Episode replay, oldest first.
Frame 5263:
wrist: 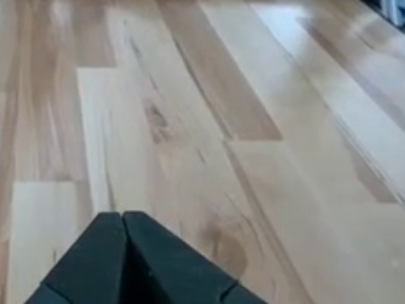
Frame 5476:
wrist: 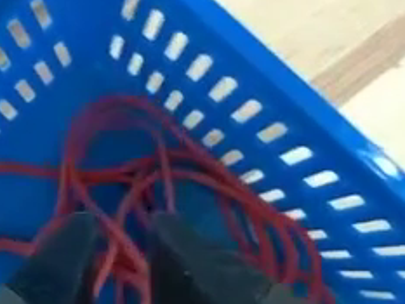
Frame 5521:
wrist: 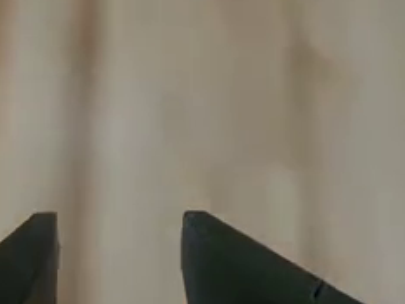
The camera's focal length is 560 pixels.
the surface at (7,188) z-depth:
22.8 cm
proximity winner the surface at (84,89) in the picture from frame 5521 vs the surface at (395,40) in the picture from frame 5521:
the surface at (84,89) in the picture from frame 5521
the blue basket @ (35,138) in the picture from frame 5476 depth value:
14.8 cm
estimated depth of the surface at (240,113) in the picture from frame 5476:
13.3 cm
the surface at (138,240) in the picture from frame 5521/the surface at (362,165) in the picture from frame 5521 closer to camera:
the surface at (138,240) in the picture from frame 5521
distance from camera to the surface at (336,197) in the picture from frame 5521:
26.5 cm
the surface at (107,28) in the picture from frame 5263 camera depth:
50.2 cm
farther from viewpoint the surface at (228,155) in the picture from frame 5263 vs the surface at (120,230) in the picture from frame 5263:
the surface at (228,155) in the picture from frame 5263
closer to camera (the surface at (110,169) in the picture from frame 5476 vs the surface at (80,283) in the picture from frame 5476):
the surface at (80,283) in the picture from frame 5476
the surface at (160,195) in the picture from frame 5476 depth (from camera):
15.7 cm
